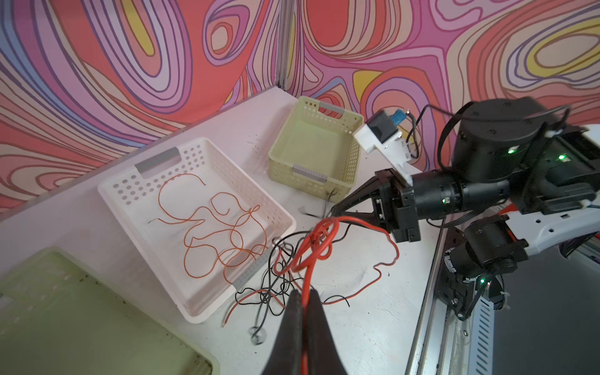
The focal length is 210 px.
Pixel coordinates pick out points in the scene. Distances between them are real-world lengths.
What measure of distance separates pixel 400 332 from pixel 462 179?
0.964 ft

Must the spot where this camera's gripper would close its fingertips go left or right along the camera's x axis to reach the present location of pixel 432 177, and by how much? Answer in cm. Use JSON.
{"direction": "right", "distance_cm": 16.4}

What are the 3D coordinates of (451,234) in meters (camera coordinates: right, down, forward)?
(0.378, 0.119, 0.530)

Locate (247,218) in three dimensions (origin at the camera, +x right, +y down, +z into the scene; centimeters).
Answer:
(-12.0, 7.1, 46.3)

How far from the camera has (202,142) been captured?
47.5cm

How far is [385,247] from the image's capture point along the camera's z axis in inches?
19.03

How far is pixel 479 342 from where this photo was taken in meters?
0.394

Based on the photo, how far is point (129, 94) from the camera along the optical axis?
18.98 inches

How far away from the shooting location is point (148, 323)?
0.324 metres

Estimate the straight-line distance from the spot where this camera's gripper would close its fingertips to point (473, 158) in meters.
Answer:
0.225

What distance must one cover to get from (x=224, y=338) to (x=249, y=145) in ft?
1.421

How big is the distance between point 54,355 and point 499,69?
95.8cm

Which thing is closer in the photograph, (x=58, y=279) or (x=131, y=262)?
(x=58, y=279)

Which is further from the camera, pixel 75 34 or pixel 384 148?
pixel 75 34

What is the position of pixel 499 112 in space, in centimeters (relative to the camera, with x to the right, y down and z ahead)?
(19.4, -6.6, 20.5)

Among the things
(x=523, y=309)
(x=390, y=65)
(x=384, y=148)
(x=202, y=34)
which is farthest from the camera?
(x=390, y=65)

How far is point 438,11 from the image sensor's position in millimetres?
503

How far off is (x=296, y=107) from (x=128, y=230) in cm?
49.6

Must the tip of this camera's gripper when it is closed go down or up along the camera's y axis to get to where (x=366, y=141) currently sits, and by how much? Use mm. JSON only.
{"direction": "up", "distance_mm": 99}

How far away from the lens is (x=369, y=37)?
0.616 meters

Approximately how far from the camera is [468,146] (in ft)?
0.692

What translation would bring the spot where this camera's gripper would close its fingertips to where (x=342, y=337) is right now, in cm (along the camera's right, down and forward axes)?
(7.0, 19.7, 26.7)

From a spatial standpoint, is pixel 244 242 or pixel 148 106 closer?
pixel 244 242

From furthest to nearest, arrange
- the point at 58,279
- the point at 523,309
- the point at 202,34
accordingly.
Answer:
the point at 202,34, the point at 523,309, the point at 58,279

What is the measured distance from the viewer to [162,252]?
388mm

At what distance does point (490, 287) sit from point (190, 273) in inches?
24.88

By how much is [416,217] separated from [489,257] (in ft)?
0.806
